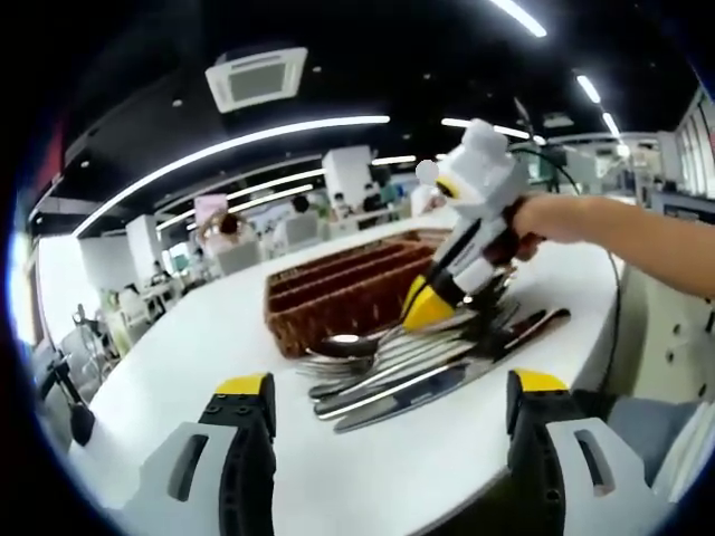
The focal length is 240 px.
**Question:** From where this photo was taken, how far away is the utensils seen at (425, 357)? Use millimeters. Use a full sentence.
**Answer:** Along the camera's viewing axis, the utensils seen at (425, 357) is 183mm out.

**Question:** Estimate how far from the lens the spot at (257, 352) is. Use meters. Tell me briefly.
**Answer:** The spot at (257, 352) is at a depth of 0.246m.

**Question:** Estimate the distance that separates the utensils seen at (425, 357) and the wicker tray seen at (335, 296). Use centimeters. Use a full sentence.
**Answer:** As the crow flies, the utensils seen at (425, 357) to the wicker tray seen at (335, 296) is 10.7cm.

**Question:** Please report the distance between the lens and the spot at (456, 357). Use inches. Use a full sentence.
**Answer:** The camera sees the spot at (456, 357) at a depth of 6.8in.

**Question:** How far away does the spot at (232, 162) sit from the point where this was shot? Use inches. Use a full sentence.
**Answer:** The distance between the lens and the spot at (232, 162) is 138.3in.

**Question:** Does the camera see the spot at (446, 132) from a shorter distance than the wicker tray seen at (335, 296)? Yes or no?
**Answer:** No

